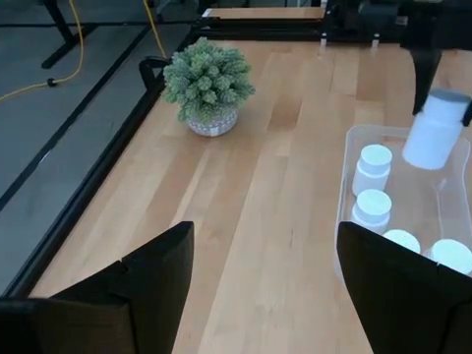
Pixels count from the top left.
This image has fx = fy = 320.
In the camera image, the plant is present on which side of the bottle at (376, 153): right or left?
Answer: left
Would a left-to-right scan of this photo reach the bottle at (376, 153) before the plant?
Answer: no
